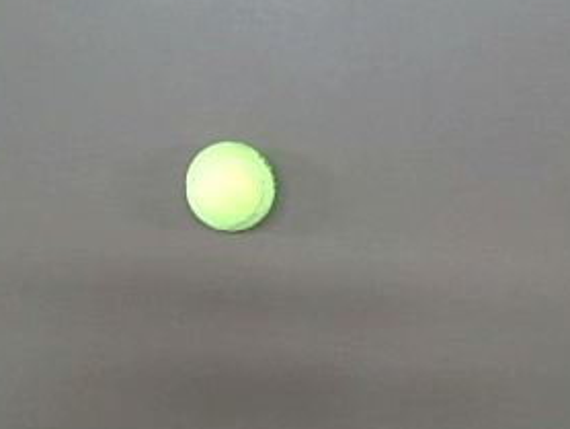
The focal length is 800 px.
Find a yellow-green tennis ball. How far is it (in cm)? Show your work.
Position in the image: (230, 187)
Edge pixels: (185, 187), (277, 187)
Apparent span = 277 - 185 = 92 px
Physical span: about 6.7 cm
Distance = focal length * physical span / apparent span = 800 * 6.7 / 92 = 58.3 cm
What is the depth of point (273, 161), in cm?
61.3
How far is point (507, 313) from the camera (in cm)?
63.2
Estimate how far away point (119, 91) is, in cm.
60.4
